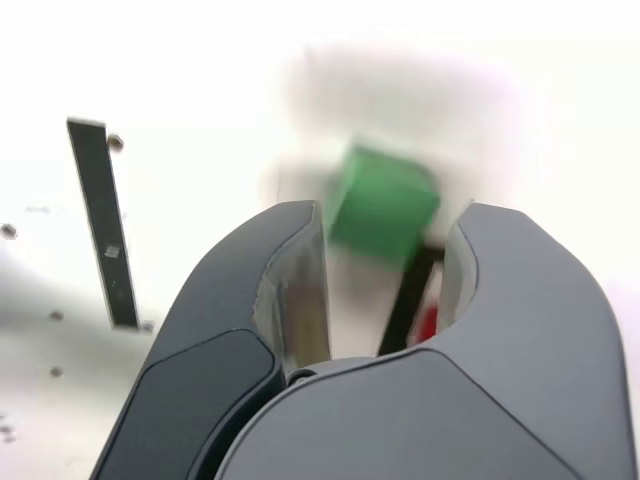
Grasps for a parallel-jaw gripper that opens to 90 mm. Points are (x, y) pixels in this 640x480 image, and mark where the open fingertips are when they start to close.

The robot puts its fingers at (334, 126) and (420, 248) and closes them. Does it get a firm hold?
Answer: Yes

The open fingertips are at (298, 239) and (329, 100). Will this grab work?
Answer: No

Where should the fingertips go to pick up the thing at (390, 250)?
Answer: [[308, 212], [452, 183]]

